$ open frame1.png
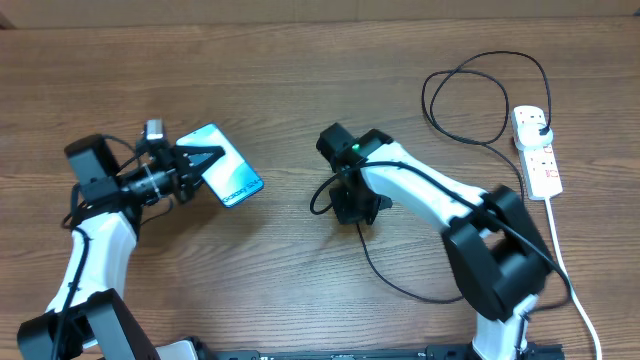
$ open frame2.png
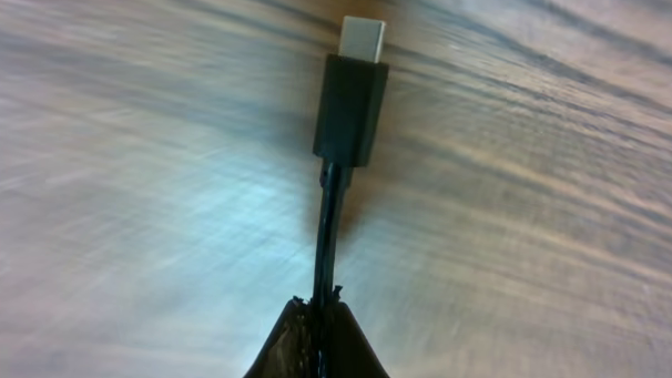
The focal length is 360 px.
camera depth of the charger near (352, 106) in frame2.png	8 centimetres
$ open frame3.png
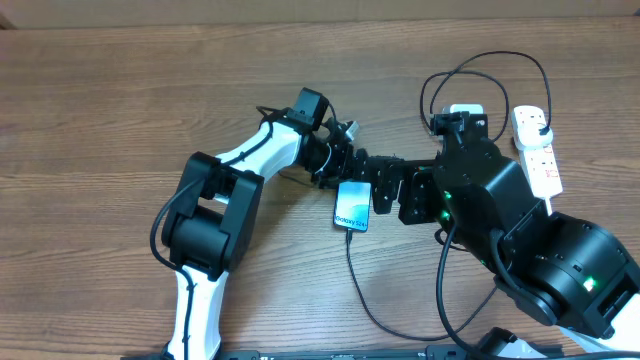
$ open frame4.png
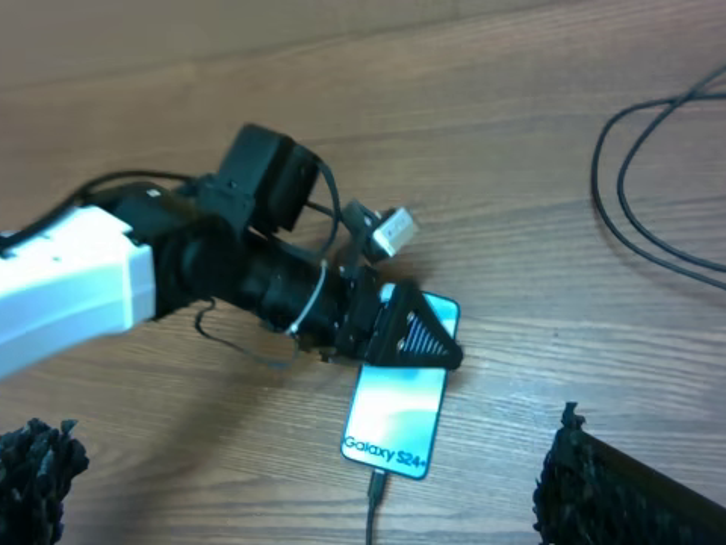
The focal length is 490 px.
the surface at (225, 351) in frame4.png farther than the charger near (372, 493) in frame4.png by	9 centimetres
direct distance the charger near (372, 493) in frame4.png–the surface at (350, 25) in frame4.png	54 centimetres
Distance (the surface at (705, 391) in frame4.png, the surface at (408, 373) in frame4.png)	22 centimetres
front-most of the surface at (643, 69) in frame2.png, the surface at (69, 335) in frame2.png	The surface at (643, 69) in frame2.png
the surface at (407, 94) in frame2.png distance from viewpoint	10 centimetres
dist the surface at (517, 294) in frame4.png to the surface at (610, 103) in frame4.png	22 centimetres
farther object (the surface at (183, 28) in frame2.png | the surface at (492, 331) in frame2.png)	The surface at (492, 331) in frame2.png
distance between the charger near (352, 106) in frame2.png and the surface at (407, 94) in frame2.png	3 centimetres
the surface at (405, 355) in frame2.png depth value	15 centimetres
